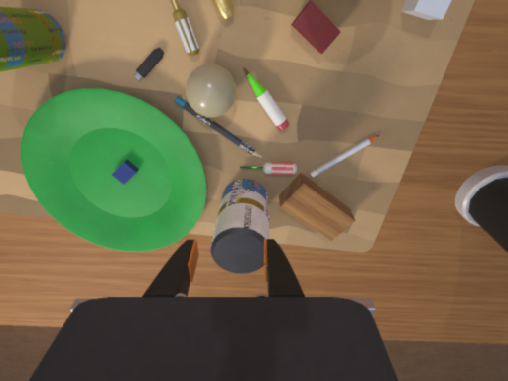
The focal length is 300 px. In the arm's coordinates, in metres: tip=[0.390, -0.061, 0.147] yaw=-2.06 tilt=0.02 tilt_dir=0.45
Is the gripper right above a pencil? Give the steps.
Pencil: at (216, 127)
Spot straight below the gripper: (247, 124)
Error right in the picture ≈ -0.038 m
Error up in the picture ≈ 0.000 m
Picture right, in the arm's axes = (cos(yaw), sin(yaw)) = (cos(-2.06), sin(-2.06)) = (-0.470, -0.883)
Picture up, in the arm's axes = (-sin(yaw), cos(yaw)) = (0.883, -0.470)
Move = error right × picture right + error up × picture up = -0.038 × (-0.470, -0.883) + 0.000 × (0.883, -0.470) = (0.018, 0.034) m
New position = tip + move = (0.390, -0.061) + (0.018, 0.034) = (0.408, -0.027) m
Length of the move = √(0.018² + 0.034²) = 0.038 m
Lined up (within 0.02 m)? 0.038 ≥ 0.02, so no
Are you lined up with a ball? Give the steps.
Ball: at (210, 90)
Spot straight below the gripper: (247, 124)
Error right in the picture ≈ -0.034 m
Error up in the picture ≈ 0.053 m
Picture right, in the arm's axes = (cos(yaw), sin(yaw)) = (cos(-2.06), sin(-2.06)) = (-0.470, -0.883)
Picture up, in the arm's axes = (-sin(yaw), cos(yaw)) = (0.883, -0.470)
Move = error right × picture right + error up × picture up = -0.034 × (-0.470, -0.883) + 0.053 × (0.883, -0.470) = (0.063, 0.005) m
New position = tip + move = (0.390, -0.061) + (0.063, 0.005) = (0.453, -0.056) m
Length of the move = √(0.063² + 0.005²) = 0.063 m
Lined up (within 0.02 m)? 0.063 ≥ 0.02, so no
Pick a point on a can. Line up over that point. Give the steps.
Can: at (241, 227)
Spot straight below the gripper: (247, 124)
Error right in the picture ≈ -0.003 m
Error up in the picture ≈ -0.075 m
Picture right, in the arm's axes = (cos(yaw), sin(yaw)) = (cos(-2.06), sin(-2.06)) = (-0.470, -0.883)
Picture up, in the arm's axes = (-sin(yaw), cos(yaw)) = (0.883, -0.470)
Move = error right × picture right + error up × picture up = -0.003 × (-0.470, -0.883) + (-0.075) × (0.883, -0.470) = (-0.065, 0.038) m
New position = tip + move = (0.390, -0.061) + (-0.065, 0.038) = (0.325, -0.023) m
Length of the move = √((-0.065)² + 0.038²) = 0.075 m
Already lined up (within 0.02 m)? 0.075 ≥ 0.02, so no
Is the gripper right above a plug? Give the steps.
Plug: at (149, 63)
Spot straight below the gripper: (247, 124)
Error right in the picture ≈ -0.111 m
Error up in the picture ≈ 0.074 m
Picture right, in the arm's axes = (cos(yaw), sin(yaw)) = (cos(-2.06), sin(-2.06)) = (-0.470, -0.883)
Picture up, in the arm's axes = (-sin(yaw), cos(yaw)) = (0.883, -0.470)
Move = error right × picture right + error up × picture up = -0.111 × (-0.470, -0.883) + 0.074 × (0.883, -0.470) = (0.118, 0.063) m
New position = tip + move = (0.390, -0.061) + (0.118, 0.063) = (0.508, 0.002) m
Length of the move = √(0.118² + 0.063²) = 0.134 m
Lined up (within 0.02 m)? 0.134 ≥ 0.02, so no
